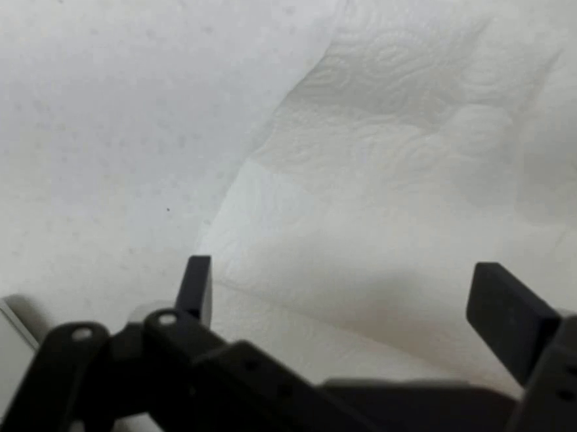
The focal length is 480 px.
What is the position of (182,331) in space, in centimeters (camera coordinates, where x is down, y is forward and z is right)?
(2.7, 10.9, -2.5)

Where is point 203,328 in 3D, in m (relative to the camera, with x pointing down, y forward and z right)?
(0.027, 0.112, -0.020)

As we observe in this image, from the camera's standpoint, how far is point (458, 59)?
0.691ft

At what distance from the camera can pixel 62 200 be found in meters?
0.259

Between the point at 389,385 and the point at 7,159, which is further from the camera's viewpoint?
the point at 7,159

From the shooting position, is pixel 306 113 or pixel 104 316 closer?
pixel 306 113

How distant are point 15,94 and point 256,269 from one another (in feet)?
0.504

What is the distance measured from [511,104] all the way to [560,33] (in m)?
0.031

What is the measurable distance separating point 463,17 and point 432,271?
0.121 meters

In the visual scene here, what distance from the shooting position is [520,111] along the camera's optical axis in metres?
0.218

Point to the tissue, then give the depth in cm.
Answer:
[408,182], 23.6 cm

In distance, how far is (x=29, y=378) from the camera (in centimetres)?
8.9

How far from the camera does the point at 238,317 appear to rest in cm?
28.9

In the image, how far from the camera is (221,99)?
0.742ft

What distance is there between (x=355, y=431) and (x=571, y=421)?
0.116 ft

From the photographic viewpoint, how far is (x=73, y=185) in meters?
0.254

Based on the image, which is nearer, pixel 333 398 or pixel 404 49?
pixel 333 398

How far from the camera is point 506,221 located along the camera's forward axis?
0.238 meters
